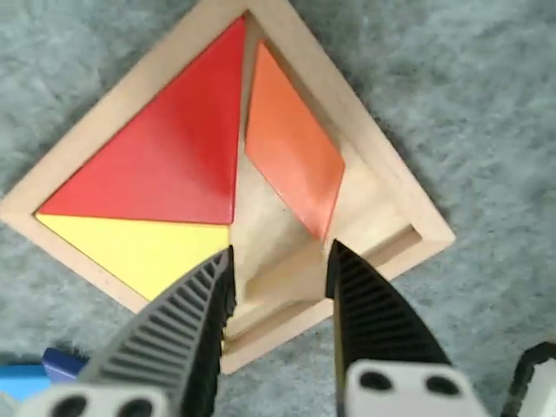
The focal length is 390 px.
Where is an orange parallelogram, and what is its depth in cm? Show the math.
Position in the image: (291, 148)
Edge pixels: (256, 166), (318, 123)
Size in pixels = sqrt((318 - 256)^2 + (166 - 123)^2) = 75 px
Real size ≈ 2.4 cm
Depth = focal length * real size / size in pixels = 390 * 2.4 / 75 = 12.5 cm
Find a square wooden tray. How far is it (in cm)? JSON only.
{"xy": [382, 178], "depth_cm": 13.0}
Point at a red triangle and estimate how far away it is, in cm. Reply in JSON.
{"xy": [166, 166], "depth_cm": 12.4}
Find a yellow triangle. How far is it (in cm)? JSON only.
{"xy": [140, 248], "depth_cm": 14.5}
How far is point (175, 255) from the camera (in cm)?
14.7
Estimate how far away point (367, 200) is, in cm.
13.7
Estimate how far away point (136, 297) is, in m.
0.161
